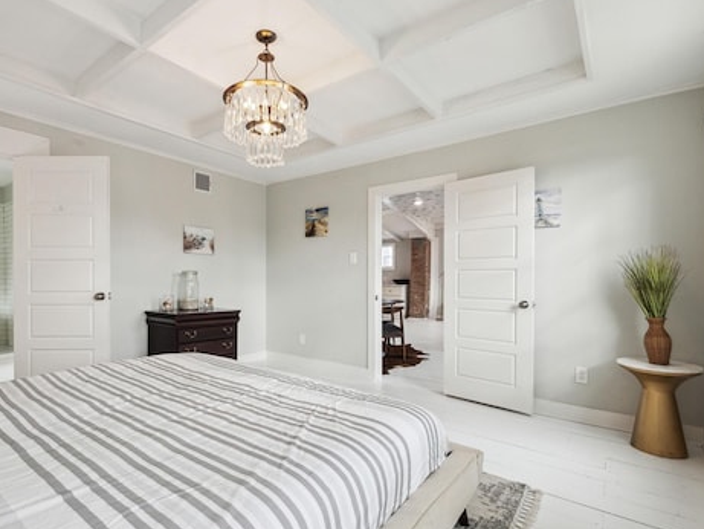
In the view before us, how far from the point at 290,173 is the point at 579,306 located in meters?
3.29

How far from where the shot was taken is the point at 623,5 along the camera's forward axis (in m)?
2.16

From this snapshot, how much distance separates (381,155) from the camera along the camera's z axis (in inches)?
168

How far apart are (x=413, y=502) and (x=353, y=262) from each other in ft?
11.1

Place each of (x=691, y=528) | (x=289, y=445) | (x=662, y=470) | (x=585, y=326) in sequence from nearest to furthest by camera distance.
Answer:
(x=289, y=445) → (x=691, y=528) → (x=662, y=470) → (x=585, y=326)

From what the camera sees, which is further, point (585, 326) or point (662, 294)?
point (585, 326)

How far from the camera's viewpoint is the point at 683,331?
297 cm

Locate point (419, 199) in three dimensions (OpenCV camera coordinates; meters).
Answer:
(1.27, -1.27, 8.12)

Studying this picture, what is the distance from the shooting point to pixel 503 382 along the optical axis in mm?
3459

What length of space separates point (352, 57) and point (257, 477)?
8.64 ft

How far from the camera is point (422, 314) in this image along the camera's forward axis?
38.3 feet

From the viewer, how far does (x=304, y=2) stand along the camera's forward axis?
2136 millimetres

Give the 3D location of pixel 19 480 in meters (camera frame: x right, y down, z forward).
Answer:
(-0.81, 0.53, 0.83)

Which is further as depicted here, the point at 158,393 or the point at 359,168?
the point at 359,168

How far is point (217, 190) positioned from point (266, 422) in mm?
3791

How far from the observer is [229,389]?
5.44 feet

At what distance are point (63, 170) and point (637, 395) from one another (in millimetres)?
4703

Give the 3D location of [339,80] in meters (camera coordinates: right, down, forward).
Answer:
(-0.11, -1.28, 2.83)

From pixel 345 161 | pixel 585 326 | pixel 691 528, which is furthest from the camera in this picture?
pixel 345 161

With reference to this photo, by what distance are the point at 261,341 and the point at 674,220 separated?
4.21 m

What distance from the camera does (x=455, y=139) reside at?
3864 mm

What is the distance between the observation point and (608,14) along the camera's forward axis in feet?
7.28

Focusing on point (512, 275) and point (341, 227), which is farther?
point (341, 227)
